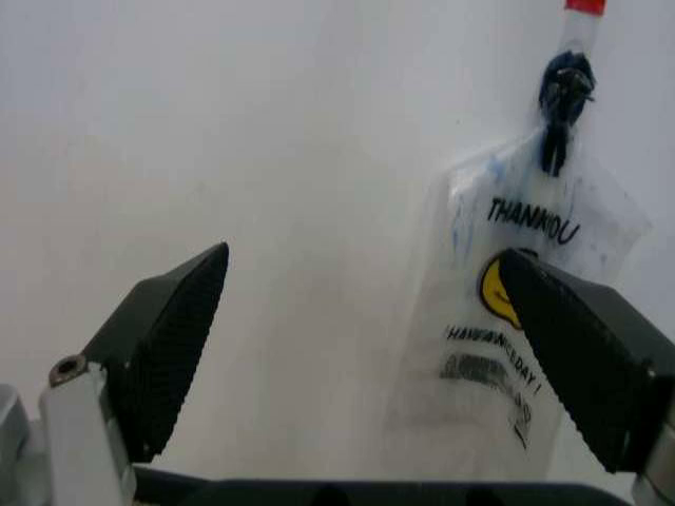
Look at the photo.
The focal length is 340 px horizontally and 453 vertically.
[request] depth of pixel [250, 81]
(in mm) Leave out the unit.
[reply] 434
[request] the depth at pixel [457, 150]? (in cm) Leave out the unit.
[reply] 45.8
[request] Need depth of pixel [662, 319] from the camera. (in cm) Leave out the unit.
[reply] 52.1
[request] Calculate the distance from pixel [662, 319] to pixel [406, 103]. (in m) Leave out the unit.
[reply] 0.474
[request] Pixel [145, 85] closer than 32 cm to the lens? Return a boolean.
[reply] False
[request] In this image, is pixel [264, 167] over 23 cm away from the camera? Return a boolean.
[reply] True
